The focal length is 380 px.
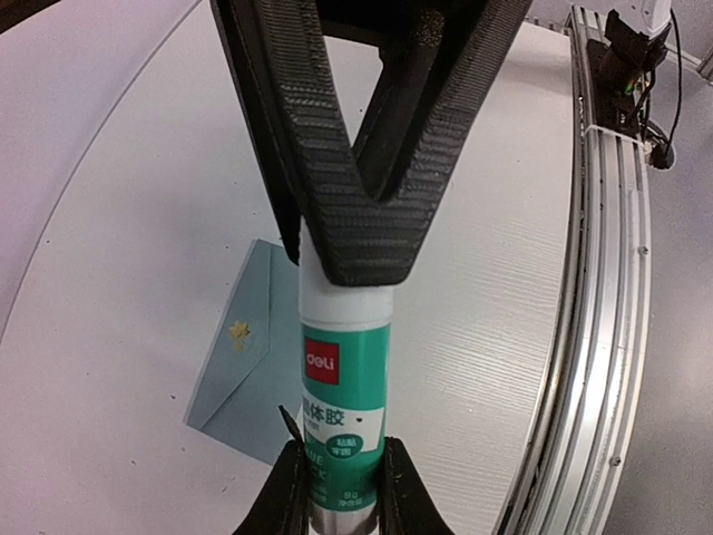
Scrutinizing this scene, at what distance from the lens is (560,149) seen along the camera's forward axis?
1.401 ft

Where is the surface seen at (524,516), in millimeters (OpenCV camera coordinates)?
(179, 257, 293)

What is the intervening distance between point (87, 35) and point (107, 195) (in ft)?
0.910

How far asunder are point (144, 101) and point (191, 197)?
23.6cm

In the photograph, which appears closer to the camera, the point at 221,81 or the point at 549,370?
the point at 549,370

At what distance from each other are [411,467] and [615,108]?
0.578m

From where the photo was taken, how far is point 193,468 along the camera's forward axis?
0.340m

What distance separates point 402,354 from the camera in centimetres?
36.4

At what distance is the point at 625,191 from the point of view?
1.276 ft

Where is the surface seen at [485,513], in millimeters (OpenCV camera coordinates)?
(138, 250, 302)

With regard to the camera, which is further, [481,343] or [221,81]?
[221,81]

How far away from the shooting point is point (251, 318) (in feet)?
1.280

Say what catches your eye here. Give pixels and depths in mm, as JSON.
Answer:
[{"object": "aluminium rail", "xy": [602, 280], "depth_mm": 358}]

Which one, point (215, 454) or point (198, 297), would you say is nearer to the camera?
point (215, 454)

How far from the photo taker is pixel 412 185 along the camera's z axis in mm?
64

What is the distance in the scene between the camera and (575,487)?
289 millimetres

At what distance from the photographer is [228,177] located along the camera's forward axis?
45.2cm

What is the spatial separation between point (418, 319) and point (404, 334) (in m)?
0.021
